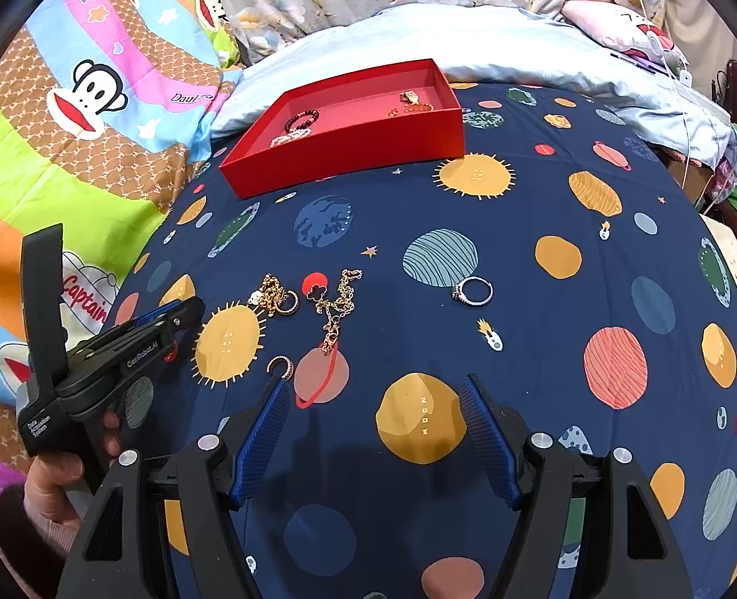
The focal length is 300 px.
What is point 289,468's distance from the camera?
5.60 inches

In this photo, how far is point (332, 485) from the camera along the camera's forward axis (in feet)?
0.434

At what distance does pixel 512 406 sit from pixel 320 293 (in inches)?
5.38

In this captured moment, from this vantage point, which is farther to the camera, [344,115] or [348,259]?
[344,115]

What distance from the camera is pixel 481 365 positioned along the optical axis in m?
0.147

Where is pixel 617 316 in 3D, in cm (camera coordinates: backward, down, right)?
(-13.5, 0.9, 14.9)

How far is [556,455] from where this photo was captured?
0.204 feet

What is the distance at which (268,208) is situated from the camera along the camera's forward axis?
0.271 m

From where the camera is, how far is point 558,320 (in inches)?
5.78

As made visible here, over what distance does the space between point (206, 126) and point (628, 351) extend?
2.138ft

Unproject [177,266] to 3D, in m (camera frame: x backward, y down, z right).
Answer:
(-0.273, -0.036, -0.203)

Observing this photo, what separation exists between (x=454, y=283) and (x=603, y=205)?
150mm

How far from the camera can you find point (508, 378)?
139mm

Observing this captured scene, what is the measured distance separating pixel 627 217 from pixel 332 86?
42.8 cm

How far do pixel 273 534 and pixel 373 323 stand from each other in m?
0.139

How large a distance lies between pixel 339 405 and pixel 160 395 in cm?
15.5

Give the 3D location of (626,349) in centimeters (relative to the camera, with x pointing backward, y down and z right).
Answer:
(-12.3, 2.8, 14.7)

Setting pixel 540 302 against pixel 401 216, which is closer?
pixel 540 302

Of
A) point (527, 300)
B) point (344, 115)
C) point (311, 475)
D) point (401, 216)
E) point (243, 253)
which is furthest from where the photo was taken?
point (344, 115)

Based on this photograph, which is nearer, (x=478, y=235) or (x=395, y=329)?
(x=395, y=329)

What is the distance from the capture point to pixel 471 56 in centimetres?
35.0

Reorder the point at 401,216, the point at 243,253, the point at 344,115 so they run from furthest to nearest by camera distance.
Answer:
the point at 344,115
the point at 243,253
the point at 401,216

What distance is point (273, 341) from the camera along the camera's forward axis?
19.1 cm
